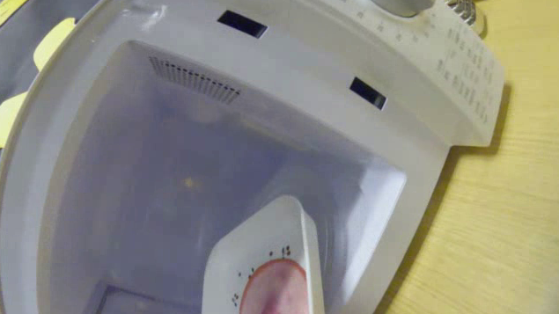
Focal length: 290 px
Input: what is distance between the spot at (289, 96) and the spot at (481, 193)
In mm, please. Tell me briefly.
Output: As the crow flies, the spot at (289, 96) to the spot at (481, 193) is 143 mm.
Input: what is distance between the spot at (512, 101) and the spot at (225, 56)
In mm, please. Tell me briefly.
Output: As the crow flies, the spot at (512, 101) to the spot at (225, 56) is 205 mm.
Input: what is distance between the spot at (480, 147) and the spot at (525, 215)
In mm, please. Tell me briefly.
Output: As the crow flies, the spot at (480, 147) to the spot at (525, 215) is 73 mm.
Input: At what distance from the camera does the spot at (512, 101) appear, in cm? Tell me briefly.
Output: From the lens, the spot at (512, 101) is about 16.1 cm away.
